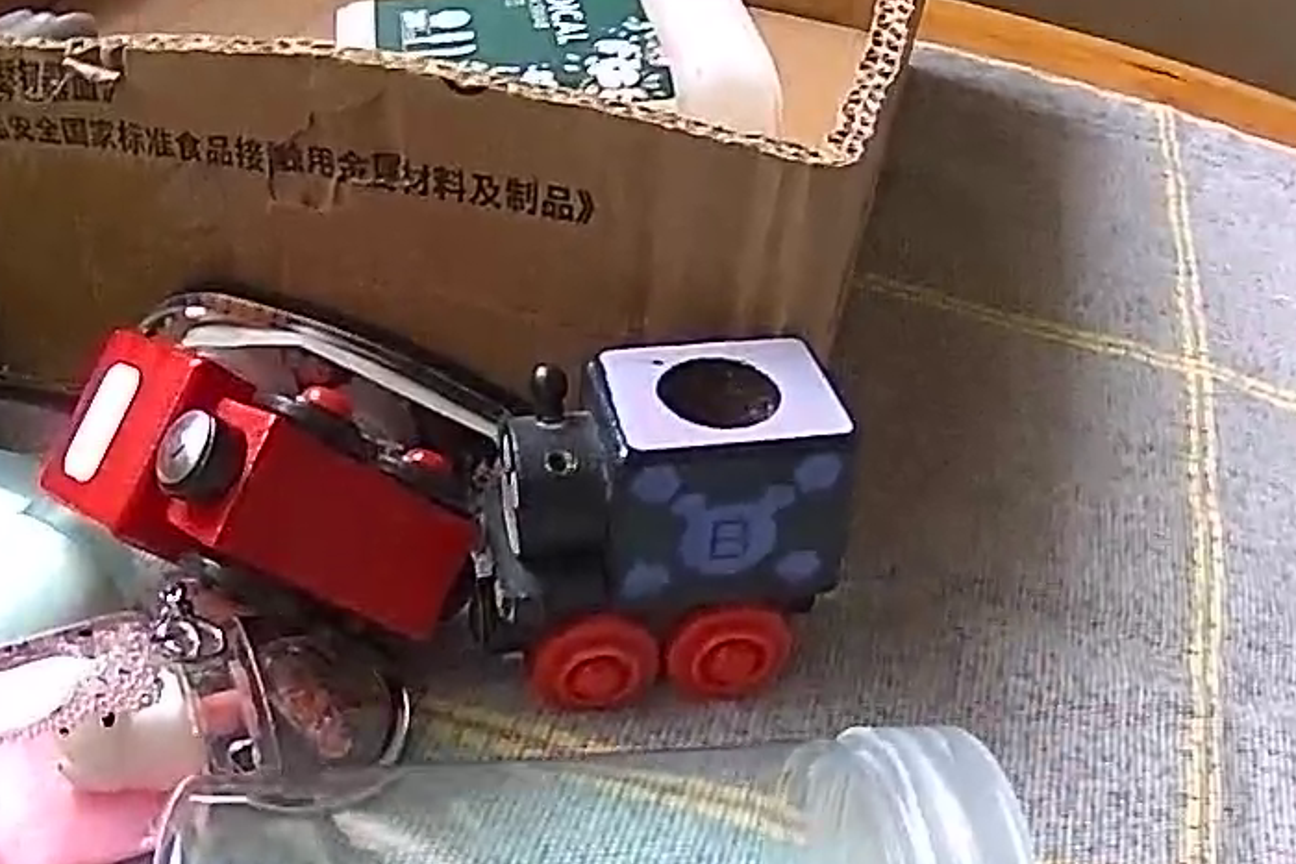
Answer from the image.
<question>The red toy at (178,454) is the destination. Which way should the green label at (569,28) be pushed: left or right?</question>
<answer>Left.</answer>
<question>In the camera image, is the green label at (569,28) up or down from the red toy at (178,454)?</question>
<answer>Up.</answer>
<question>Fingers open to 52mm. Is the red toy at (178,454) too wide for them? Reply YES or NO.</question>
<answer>NO.</answer>
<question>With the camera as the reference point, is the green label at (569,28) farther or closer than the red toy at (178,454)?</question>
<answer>Farther.</answer>
